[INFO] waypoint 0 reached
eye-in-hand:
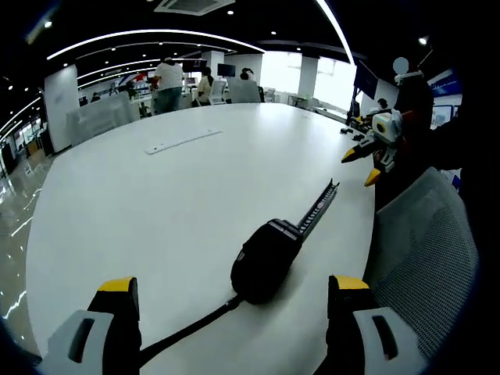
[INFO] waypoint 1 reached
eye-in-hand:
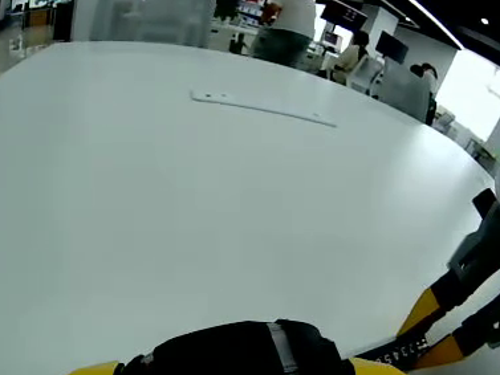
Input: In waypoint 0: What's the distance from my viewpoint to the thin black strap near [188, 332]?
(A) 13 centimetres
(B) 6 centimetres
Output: A
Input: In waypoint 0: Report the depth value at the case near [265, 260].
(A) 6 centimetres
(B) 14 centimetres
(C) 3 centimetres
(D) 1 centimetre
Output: B
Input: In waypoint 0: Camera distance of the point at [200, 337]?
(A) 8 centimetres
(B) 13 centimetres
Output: B
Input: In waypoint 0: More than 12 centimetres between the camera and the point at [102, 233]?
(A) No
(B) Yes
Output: B
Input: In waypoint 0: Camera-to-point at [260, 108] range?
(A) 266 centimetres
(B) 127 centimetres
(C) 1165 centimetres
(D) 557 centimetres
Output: B
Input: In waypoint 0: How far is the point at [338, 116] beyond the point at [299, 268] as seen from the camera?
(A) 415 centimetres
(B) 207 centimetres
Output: B
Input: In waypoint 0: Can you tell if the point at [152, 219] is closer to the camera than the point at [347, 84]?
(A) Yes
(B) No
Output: A
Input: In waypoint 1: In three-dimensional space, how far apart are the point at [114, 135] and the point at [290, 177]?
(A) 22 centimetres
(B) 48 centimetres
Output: A
